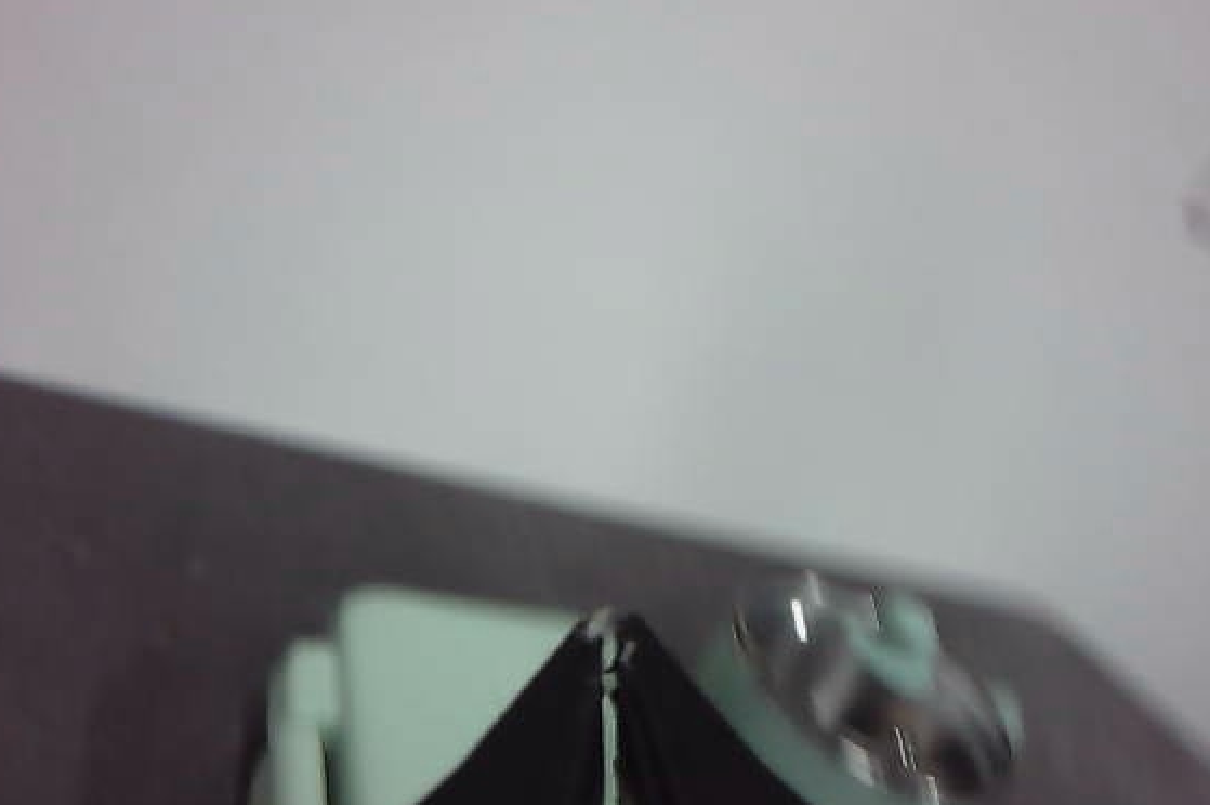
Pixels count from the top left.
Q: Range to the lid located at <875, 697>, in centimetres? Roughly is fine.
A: 50
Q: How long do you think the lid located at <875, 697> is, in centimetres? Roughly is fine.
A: 14
